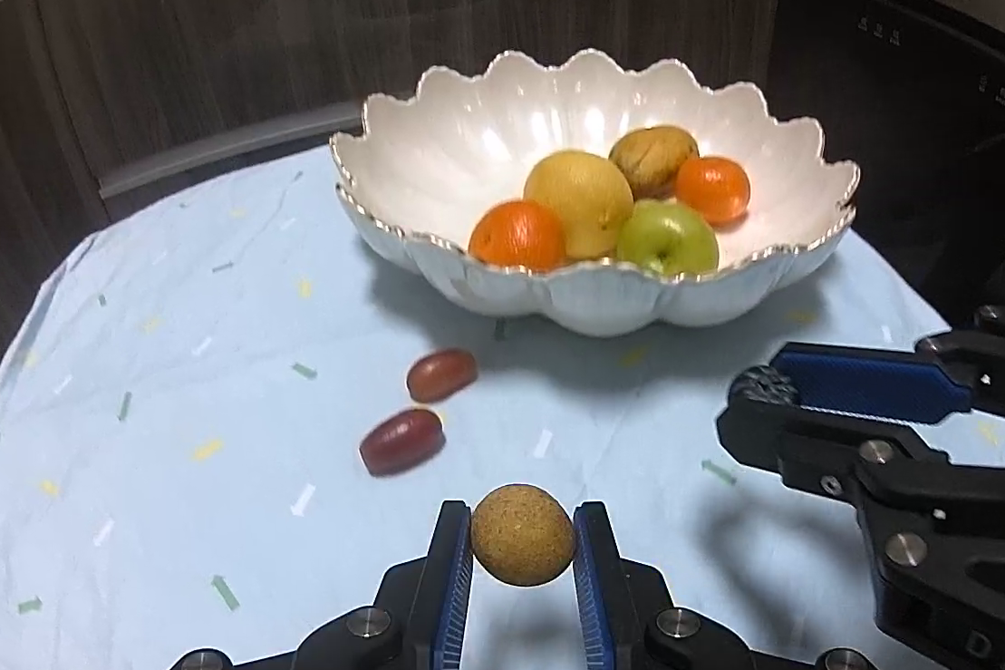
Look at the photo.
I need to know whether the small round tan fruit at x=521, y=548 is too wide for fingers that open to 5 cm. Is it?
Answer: No
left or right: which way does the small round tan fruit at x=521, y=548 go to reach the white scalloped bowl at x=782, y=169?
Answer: Right
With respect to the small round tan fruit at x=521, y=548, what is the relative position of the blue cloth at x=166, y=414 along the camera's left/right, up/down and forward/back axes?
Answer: Left 16.9 cm / up 1.6 cm / forward 12.0 cm
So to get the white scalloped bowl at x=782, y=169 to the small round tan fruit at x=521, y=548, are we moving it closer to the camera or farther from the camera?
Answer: Closer
